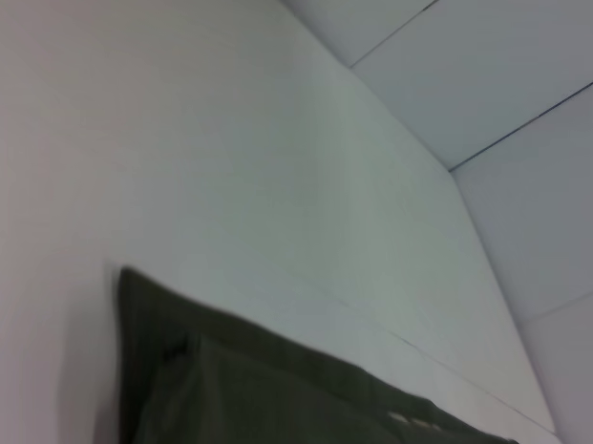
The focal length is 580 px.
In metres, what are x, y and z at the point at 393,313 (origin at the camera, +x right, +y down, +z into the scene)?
(0.104, 0.098, 0.624)

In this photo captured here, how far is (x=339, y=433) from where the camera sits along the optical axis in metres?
0.38

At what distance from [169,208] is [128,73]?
0.414 feet

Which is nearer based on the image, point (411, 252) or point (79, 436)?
point (79, 436)

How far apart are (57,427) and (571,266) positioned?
94.2cm

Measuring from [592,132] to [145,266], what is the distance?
98.2 cm

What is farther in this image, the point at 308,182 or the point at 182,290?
the point at 308,182

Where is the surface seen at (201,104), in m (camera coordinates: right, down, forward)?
(-0.086, -0.106, 0.523)

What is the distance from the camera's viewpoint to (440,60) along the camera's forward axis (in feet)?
3.37

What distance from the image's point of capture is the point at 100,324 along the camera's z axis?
30.6 centimetres

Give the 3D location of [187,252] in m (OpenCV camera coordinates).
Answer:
(-0.074, 0.021, 0.394)

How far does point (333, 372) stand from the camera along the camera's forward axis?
462 mm

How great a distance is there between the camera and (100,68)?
42.9 centimetres

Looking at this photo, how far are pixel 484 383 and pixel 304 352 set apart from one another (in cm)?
39.3

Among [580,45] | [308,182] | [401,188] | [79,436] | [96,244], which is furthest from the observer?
[580,45]

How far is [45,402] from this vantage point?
0.26 meters

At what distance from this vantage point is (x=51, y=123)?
0.36m

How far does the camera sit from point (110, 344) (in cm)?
30.3

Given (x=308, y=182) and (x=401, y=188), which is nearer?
(x=308, y=182)

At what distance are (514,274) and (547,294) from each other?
71 millimetres

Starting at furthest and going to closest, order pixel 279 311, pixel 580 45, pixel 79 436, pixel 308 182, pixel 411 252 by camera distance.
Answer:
1. pixel 580 45
2. pixel 411 252
3. pixel 308 182
4. pixel 279 311
5. pixel 79 436

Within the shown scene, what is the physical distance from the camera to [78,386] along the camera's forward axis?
27.6 centimetres

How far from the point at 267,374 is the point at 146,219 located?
12.8 centimetres
